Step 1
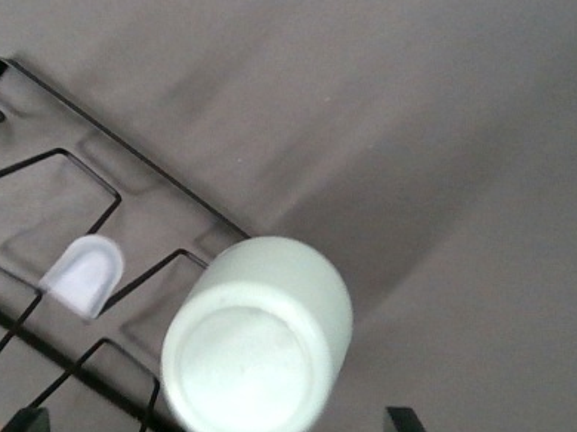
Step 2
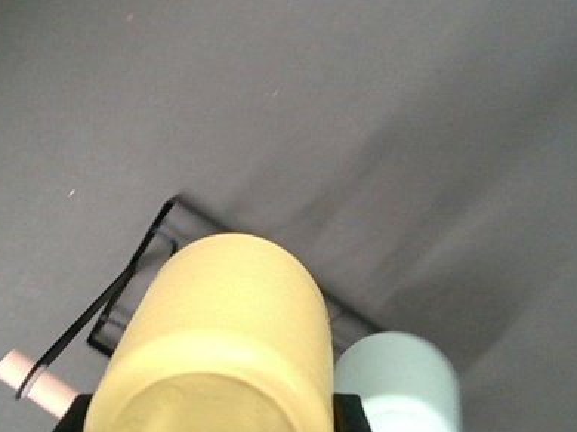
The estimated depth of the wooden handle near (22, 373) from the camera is 23.7 cm.
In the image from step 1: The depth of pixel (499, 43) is 32.5 cm.
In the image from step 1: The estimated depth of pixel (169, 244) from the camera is 32.7 cm.
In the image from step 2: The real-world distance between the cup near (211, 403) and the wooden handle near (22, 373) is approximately 15.3 cm.
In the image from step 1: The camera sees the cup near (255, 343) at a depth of 18.6 cm.
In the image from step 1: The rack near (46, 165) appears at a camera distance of 31.2 cm.
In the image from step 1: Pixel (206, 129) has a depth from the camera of 31.8 cm.
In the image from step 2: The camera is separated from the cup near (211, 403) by 12.3 cm.
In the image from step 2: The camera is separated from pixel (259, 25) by 37.8 cm.
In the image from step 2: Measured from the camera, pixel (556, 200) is 40.0 cm away.
